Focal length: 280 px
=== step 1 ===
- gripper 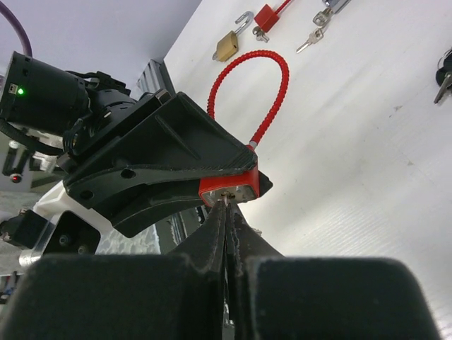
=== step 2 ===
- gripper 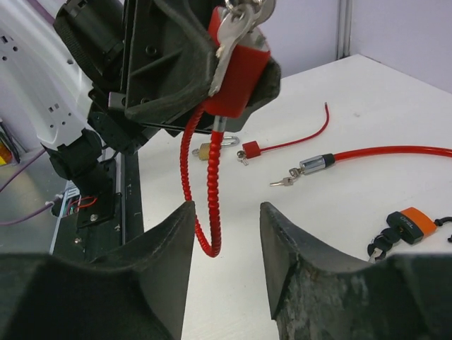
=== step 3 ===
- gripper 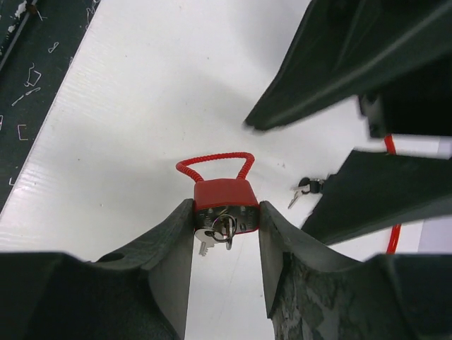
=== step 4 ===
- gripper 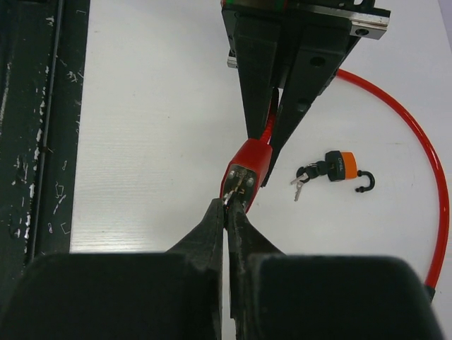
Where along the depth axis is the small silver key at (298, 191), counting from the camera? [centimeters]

roughly 40.7 centimeters

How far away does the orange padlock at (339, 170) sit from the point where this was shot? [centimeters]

roughly 40.9 centimeters

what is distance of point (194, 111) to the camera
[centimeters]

roughly 40.0 centimeters

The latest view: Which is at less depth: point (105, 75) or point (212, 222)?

point (212, 222)

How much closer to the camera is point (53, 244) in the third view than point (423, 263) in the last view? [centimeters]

19.9 centimeters

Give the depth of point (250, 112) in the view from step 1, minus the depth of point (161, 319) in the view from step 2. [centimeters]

36.6 centimeters

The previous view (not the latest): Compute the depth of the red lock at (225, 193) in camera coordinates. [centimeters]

roughly 14.2 centimeters

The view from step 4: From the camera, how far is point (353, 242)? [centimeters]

roughly 41.4 centimeters

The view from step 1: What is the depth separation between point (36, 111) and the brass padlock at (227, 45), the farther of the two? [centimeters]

roughly 28.8 centimeters

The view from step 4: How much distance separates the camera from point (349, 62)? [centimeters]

roughly 49.7 centimeters

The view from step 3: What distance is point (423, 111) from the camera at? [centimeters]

roughly 15.0 centimeters

